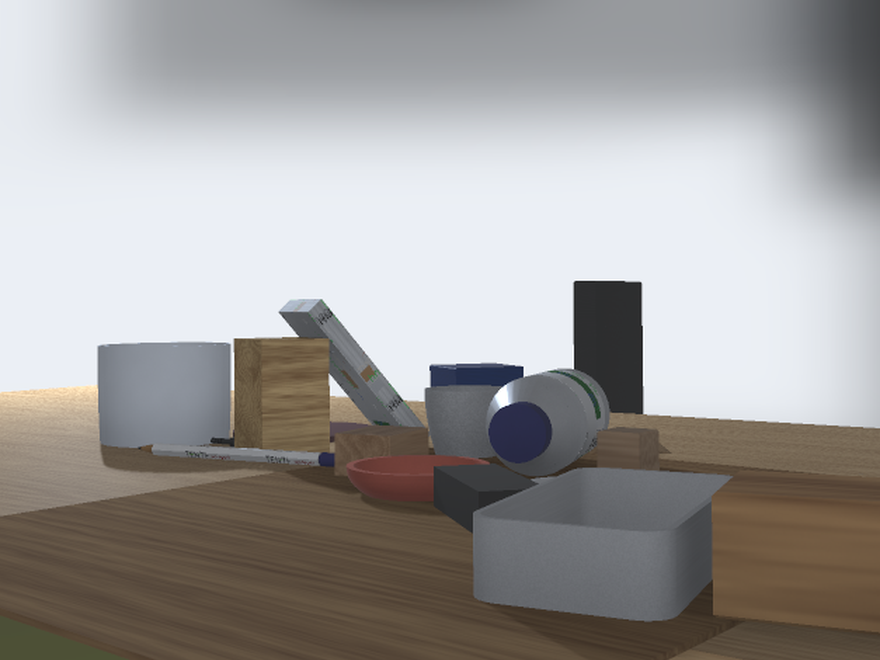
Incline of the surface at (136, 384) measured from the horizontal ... 89°
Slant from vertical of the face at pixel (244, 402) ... 0°
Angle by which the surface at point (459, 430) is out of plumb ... 11°
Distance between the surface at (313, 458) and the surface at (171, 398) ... 154 millimeters
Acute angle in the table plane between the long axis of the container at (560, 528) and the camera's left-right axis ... 65°
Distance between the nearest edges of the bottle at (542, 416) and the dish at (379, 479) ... 9 millimeters
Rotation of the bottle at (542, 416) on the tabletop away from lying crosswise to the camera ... 71°
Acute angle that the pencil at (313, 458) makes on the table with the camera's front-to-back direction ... 65°
